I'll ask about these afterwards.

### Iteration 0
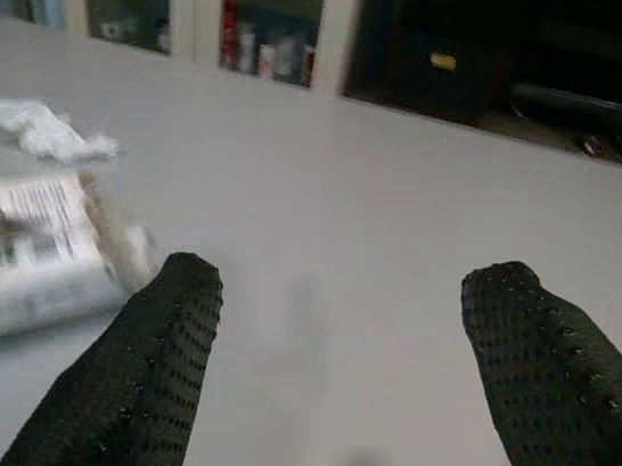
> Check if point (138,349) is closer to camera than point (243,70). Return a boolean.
True
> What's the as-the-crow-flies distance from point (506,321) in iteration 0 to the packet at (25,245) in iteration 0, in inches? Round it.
8 inches

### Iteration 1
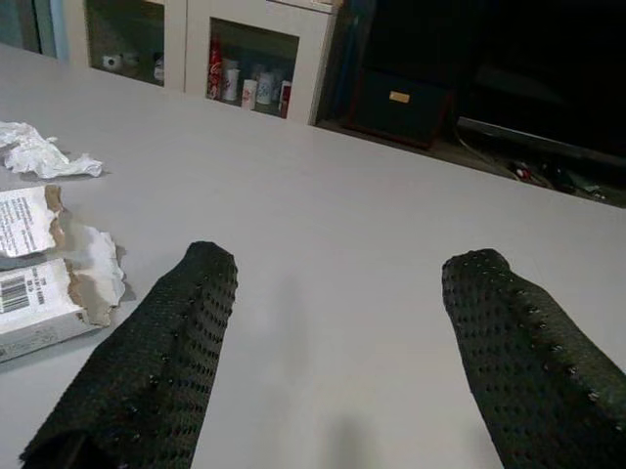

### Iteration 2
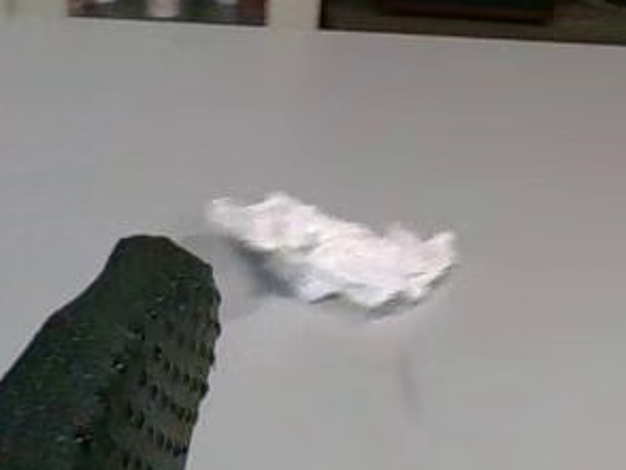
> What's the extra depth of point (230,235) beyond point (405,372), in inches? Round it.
3 inches
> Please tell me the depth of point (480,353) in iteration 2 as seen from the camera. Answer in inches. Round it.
12 inches
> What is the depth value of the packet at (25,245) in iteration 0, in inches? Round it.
8 inches
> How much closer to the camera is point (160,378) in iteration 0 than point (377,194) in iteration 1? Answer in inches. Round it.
15 inches
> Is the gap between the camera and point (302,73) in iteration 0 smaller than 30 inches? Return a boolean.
False
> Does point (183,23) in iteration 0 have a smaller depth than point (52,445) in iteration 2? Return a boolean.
False
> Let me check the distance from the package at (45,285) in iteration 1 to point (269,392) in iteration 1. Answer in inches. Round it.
5 inches
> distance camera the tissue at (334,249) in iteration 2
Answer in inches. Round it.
13 inches
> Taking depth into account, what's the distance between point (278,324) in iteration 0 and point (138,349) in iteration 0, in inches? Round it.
7 inches
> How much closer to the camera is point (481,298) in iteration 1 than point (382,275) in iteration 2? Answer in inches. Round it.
10 inches
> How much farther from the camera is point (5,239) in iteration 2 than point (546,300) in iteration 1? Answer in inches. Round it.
11 inches
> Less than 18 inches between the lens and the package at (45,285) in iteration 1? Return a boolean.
True
